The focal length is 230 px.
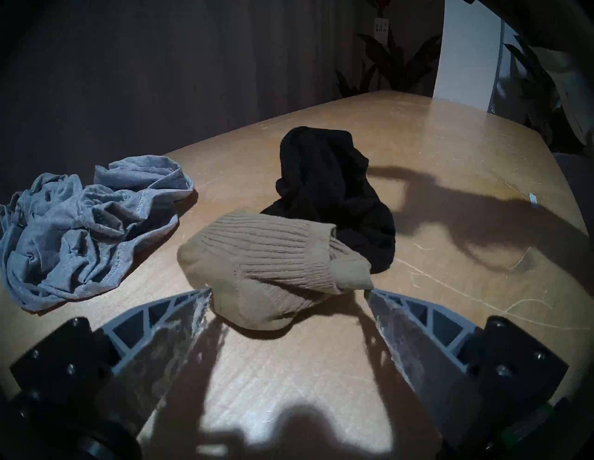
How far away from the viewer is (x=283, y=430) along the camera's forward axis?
0.301 ft

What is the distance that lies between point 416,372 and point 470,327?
2.3 centimetres

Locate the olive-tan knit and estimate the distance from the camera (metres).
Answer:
(269, 266), 0.113 metres

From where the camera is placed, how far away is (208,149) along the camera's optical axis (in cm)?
35.8

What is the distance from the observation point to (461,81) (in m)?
0.66

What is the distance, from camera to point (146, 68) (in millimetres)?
661

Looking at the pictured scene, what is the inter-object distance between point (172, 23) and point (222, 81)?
289 mm

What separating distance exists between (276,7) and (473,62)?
816 millimetres

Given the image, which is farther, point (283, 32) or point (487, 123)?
point (283, 32)

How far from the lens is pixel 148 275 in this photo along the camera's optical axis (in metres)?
0.16

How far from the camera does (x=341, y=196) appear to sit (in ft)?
0.52

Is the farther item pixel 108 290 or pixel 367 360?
pixel 108 290

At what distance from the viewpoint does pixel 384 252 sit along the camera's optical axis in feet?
0.53

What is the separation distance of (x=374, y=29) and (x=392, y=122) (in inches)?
36.18

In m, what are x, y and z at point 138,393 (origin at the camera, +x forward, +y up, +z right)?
(0.056, -0.049, -0.046)

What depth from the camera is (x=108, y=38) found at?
0.52m

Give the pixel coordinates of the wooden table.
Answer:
[449, 154]

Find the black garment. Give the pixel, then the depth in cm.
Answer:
(333, 192), 15.7 cm

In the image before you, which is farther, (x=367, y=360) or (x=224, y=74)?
(x=224, y=74)

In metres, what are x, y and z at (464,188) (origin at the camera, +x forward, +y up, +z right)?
(0.252, 0.049, 0.211)
